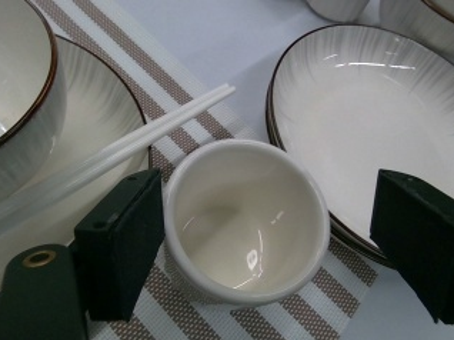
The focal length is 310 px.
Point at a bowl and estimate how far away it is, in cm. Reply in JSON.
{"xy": [246, 219], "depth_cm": 17.0}
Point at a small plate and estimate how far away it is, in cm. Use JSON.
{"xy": [103, 109], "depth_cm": 18.1}
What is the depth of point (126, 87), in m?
0.172
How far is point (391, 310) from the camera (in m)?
0.180
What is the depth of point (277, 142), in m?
0.167
